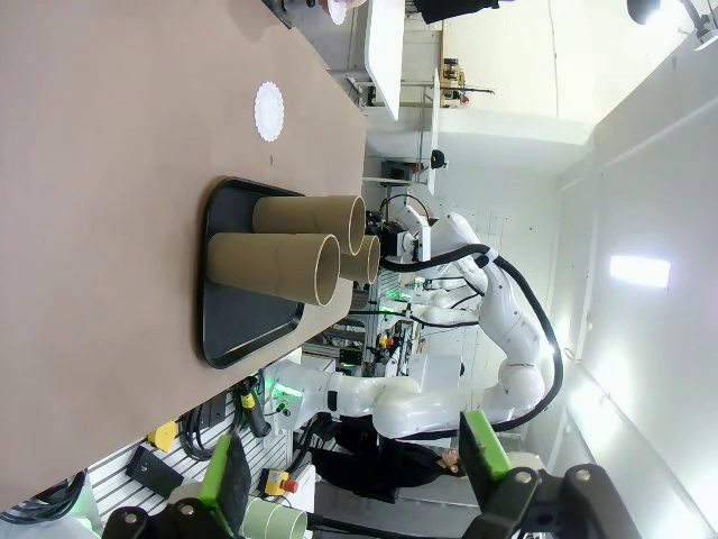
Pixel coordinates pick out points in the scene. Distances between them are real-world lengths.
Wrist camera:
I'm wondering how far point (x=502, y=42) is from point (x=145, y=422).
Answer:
185.3 in.
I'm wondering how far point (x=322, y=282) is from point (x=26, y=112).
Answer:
14.7 in.
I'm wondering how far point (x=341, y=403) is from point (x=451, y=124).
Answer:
147.7 in.
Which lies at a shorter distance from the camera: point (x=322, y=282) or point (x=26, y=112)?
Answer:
Point (x=26, y=112).
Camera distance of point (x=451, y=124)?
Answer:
158.4 in.
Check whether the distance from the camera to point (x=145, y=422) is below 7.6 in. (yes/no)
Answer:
No.
